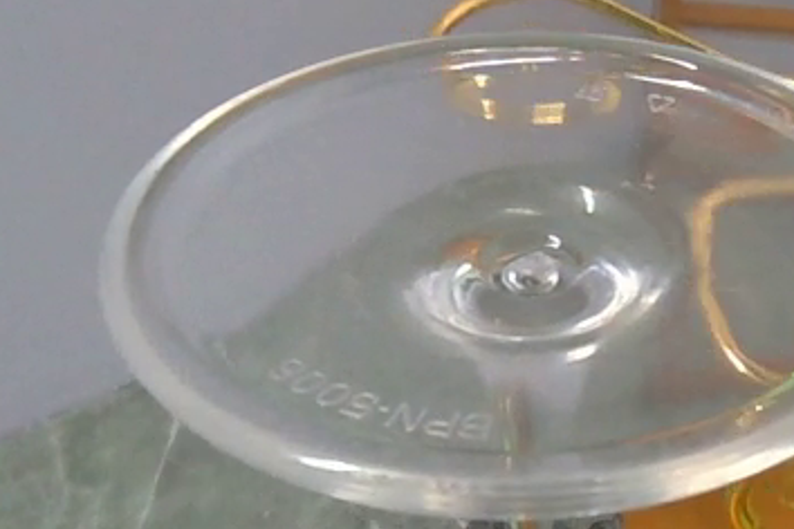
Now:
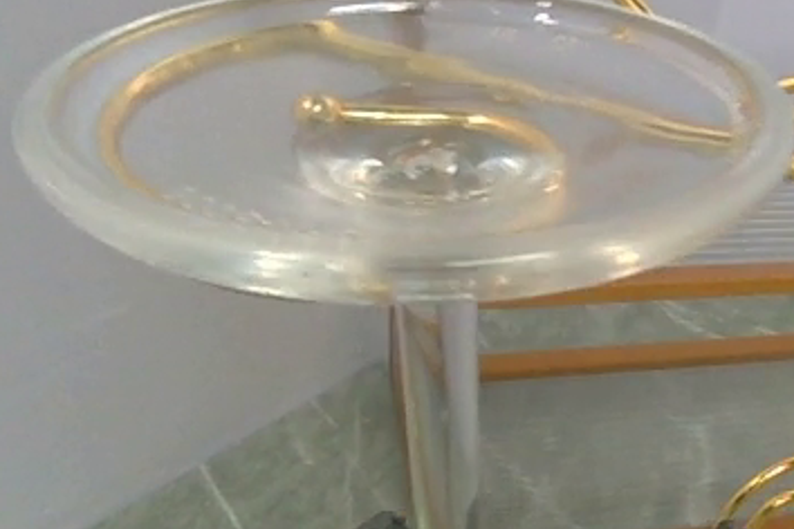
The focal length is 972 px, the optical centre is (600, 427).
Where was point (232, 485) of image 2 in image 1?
hidden
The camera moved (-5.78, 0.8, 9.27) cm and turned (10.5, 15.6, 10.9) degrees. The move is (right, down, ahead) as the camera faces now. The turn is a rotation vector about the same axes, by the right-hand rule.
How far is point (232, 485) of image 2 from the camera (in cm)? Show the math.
Match in image 1: hidden, so can't triangulate
Depth by eye ~ 52.7 cm
